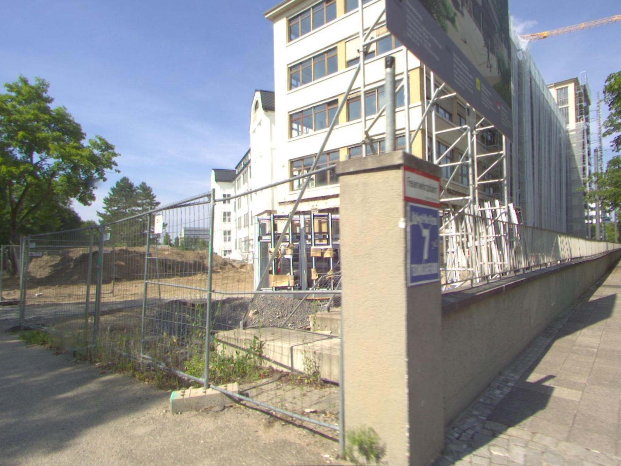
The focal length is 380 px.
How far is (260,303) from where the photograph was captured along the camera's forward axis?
8470mm

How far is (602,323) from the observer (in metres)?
6.82

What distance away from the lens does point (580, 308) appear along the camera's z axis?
8.58 meters

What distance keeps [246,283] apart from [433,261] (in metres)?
17.7

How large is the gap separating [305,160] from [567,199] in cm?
5328

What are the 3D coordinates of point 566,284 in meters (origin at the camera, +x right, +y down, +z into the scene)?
(5.57, 1.08, 7.98)

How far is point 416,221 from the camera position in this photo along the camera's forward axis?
2337 millimetres

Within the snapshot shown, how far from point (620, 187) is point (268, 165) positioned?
32584mm

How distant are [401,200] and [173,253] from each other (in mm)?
33661

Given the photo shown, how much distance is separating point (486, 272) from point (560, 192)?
63658mm

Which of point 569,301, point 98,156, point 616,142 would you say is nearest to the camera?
point 569,301

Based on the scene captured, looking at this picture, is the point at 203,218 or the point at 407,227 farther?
the point at 203,218

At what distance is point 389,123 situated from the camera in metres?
2.58

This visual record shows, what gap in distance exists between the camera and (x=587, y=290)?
11.4m

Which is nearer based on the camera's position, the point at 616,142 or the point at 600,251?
the point at 600,251

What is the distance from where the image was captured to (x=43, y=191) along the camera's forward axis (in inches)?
950

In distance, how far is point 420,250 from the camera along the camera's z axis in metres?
2.35

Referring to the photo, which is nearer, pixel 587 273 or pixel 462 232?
pixel 462 232

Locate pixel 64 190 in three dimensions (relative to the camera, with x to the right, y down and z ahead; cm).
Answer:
(-1366, -224, 2211)

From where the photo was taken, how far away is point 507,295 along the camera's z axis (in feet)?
14.4

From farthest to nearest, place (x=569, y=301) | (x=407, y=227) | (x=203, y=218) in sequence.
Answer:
(x=569, y=301) > (x=203, y=218) > (x=407, y=227)

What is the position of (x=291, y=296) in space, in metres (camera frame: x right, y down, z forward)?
(-0.50, 1.67, 10.40)

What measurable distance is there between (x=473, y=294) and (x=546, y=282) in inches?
143
